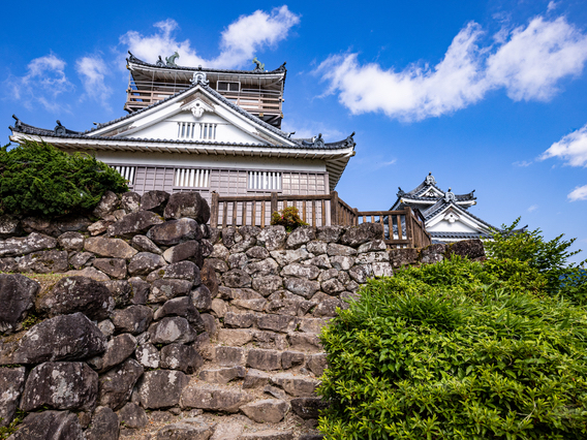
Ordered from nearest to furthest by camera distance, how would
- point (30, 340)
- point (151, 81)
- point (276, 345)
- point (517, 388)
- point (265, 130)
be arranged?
point (517, 388)
point (30, 340)
point (276, 345)
point (265, 130)
point (151, 81)

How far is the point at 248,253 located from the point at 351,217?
273 cm

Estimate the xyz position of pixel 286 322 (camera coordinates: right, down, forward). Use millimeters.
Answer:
(-124, 1939, 6188)

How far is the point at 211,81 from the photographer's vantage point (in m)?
21.2

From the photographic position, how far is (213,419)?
4.50 metres

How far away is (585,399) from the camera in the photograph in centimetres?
204

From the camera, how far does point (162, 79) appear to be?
68.2 ft

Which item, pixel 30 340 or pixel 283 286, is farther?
pixel 283 286

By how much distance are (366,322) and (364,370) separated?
0.46 m

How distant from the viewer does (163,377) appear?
456 centimetres

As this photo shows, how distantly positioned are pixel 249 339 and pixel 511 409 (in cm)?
443

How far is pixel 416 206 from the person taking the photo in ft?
70.0

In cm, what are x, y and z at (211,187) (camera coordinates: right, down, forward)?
(-296, -118, 1190)

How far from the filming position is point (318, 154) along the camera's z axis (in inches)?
475

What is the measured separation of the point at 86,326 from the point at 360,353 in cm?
303

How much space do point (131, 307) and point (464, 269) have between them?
15.5 ft

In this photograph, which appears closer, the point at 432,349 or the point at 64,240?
the point at 432,349

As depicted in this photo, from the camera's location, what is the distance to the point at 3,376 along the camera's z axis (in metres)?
3.25

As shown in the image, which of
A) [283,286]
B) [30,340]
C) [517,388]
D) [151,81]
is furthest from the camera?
[151,81]

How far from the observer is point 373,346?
9.92 feet

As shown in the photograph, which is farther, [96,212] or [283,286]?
[283,286]

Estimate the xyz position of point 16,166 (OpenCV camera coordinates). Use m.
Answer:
(-3.92, -0.75, 4.71)

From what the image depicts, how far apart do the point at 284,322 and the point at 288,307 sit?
1.63 ft
